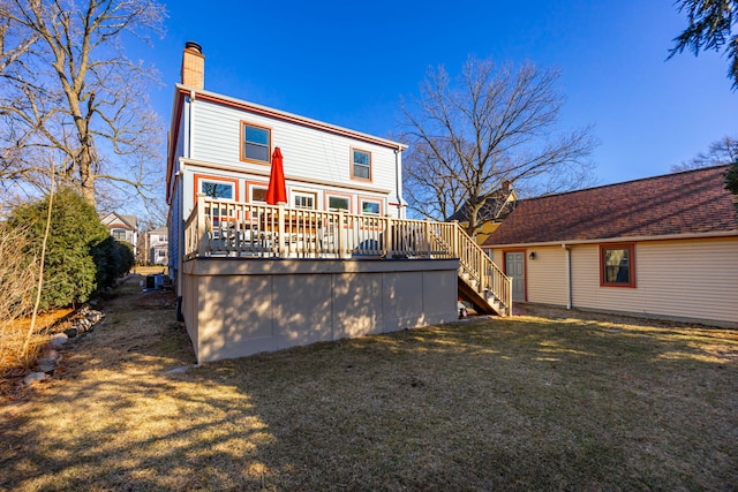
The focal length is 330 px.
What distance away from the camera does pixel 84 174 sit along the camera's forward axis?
47.7ft

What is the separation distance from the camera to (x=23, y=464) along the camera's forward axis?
8.48 feet

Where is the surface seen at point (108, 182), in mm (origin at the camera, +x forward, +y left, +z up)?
(15742, 12537, 3058)

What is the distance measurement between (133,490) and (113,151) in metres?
18.2

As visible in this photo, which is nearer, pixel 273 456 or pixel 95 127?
pixel 273 456

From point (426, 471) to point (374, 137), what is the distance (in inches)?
471

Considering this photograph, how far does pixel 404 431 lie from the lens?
122 inches

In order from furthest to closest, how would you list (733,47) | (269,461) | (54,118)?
(54,118) → (733,47) → (269,461)

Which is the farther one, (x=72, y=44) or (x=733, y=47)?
(x=72, y=44)

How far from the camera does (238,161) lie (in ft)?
32.4

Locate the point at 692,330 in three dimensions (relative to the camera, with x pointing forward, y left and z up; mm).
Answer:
(8148, -8072, -2101)

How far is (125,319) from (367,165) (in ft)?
30.0

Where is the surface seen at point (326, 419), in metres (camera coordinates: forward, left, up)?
(3.32, 0.43, -1.77)

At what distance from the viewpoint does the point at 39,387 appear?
417cm

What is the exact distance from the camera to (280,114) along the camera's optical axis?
420 inches

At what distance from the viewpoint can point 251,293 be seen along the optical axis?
529 cm

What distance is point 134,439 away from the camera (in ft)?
9.61

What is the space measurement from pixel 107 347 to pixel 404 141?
19.0m

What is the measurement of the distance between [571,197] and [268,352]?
1443 cm

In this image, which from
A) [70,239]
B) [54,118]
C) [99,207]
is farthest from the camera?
[99,207]

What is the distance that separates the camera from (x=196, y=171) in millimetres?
9141

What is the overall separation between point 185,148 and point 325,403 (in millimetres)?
8433

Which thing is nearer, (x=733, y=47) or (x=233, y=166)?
(x=733, y=47)
